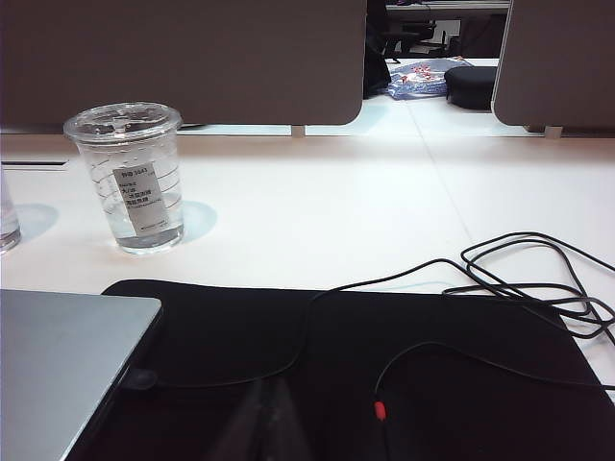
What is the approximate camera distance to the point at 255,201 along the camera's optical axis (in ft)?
1.69

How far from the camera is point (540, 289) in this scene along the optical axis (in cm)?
36.0

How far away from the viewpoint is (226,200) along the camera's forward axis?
0.52 metres

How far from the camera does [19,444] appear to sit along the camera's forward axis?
0.732 ft

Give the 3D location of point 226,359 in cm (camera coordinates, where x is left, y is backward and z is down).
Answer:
(5.8, -29.2, 8.7)

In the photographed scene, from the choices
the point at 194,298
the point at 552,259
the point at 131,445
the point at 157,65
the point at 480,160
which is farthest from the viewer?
the point at 157,65

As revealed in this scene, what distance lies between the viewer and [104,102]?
0.69 m

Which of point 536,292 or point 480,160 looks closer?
point 536,292

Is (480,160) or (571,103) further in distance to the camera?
(571,103)

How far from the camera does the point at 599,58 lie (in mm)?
618

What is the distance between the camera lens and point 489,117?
0.79 m

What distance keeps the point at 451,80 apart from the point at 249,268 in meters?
0.66

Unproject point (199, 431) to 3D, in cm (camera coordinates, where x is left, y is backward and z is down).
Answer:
(6.4, -24.7, 11.4)

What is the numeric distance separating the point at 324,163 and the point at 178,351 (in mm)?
374

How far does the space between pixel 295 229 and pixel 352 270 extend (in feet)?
0.31

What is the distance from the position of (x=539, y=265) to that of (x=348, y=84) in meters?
0.40

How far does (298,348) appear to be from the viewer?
30.0 cm
